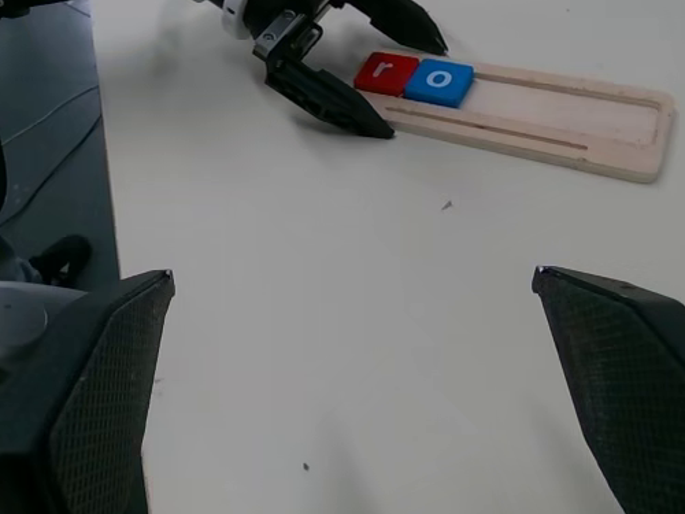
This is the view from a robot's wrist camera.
The spot at pixel 360,479 has a depth from the camera of 20cm.
Depth-wise, the spot at pixel 444,206 exceeds the spot at pixel 395,488 by 7cm.
Between the spot at pixel 313,435 and the spot at pixel 110,372, the lens is nearest to the spot at pixel 110,372.
The spot at pixel 389,60 appears at a camera distance of 32cm.
The camera is separated from the spot at pixel 377,43 by 35cm.
